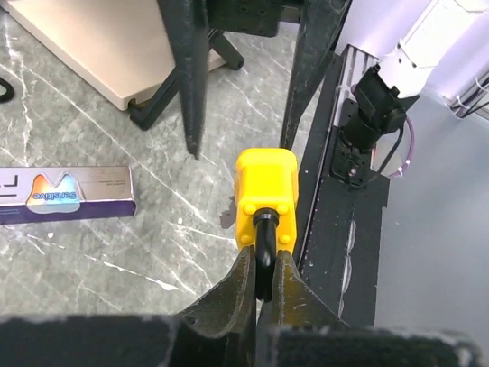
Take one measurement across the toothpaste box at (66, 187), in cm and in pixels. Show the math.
Real span ≈ 5.8 cm
Edge pixels: (66, 168), (66, 219)
Apparent span = 219 − 168 = 51 px
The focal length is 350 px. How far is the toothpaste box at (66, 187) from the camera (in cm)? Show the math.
Distance = focal length × real span ÷ apparent span = 350 × 5.8 ÷ 51 = 39.8 cm
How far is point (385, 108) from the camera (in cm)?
52.3
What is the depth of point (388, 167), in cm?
64.4
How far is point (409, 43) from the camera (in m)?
0.461
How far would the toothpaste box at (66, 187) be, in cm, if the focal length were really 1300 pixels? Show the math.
Distance = focal length × real span ÷ apparent span = 1300 × 5.8 ÷ 51 = 147.8 cm
